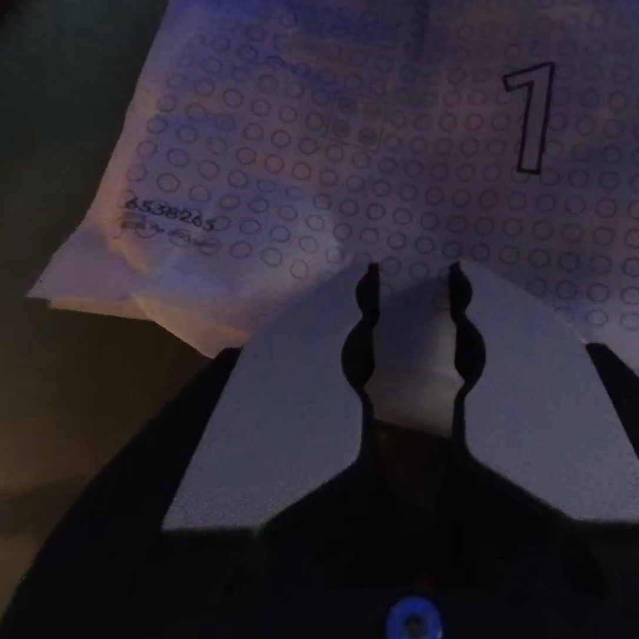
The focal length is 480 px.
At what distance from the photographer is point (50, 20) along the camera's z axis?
226mm

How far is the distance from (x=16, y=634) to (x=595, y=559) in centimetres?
6.8

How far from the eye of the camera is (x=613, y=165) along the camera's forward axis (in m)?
0.119

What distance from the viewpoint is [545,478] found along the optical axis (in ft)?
0.212

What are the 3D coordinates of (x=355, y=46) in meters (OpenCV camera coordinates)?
(0.014, -0.095, 0.160)

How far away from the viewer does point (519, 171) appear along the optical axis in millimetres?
132

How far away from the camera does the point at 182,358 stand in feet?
0.545

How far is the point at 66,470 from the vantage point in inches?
6.71

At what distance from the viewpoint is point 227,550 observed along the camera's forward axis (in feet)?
0.218

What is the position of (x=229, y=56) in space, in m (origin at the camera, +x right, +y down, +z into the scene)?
(-0.027, -0.087, 0.161)

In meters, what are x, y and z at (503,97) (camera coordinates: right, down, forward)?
(0.059, -0.071, 0.138)

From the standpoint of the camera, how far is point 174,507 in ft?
0.240

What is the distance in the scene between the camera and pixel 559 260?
123mm
